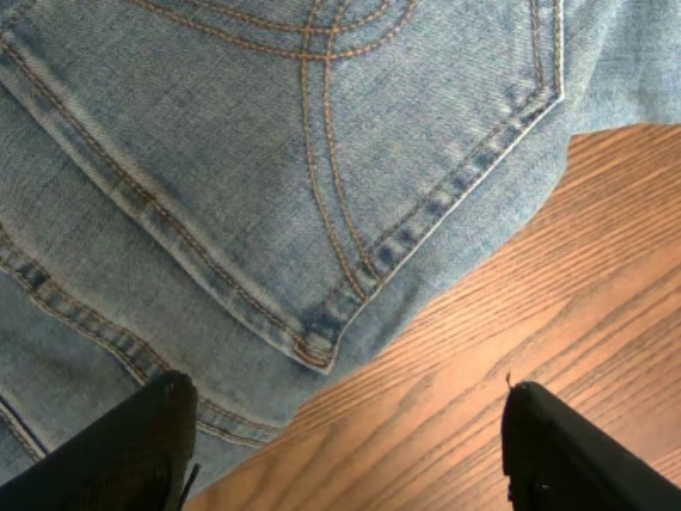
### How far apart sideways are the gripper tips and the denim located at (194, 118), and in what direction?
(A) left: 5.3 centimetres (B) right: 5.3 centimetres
A

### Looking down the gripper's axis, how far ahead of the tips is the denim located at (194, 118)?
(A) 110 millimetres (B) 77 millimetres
A

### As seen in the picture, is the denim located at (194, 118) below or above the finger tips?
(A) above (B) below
A

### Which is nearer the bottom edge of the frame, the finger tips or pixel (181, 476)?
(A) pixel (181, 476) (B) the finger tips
A

